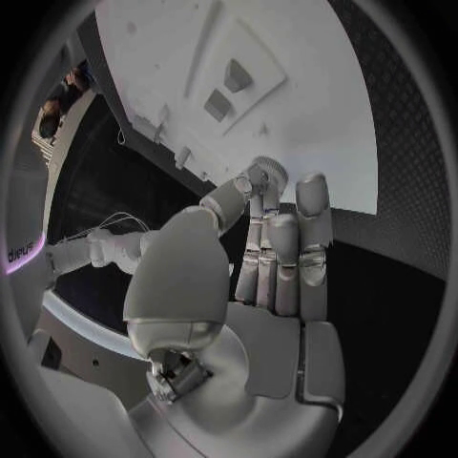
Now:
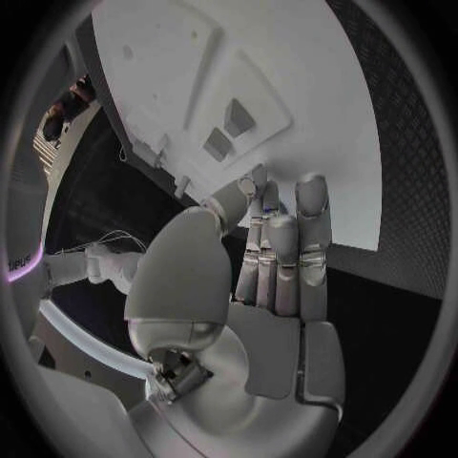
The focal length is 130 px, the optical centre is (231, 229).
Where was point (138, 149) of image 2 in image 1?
[138, 125]
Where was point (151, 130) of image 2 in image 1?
[151, 102]
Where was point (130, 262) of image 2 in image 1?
[132, 242]
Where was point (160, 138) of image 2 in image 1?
[160, 110]
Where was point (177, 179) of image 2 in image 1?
[178, 151]
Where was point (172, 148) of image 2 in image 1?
[172, 119]
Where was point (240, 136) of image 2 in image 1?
[239, 93]
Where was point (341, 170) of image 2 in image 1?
[336, 125]
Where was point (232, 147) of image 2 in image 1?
[231, 106]
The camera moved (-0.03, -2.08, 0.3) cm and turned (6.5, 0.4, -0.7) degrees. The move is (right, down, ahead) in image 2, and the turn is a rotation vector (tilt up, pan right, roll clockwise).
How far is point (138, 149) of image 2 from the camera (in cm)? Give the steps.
In image 1: (138, 125)
Lens distortion: too large to triangulate
Depth ≈ 19.5 cm
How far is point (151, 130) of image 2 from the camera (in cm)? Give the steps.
In image 1: (151, 102)
Lens distortion: too large to triangulate
Depth ≈ 14.9 cm
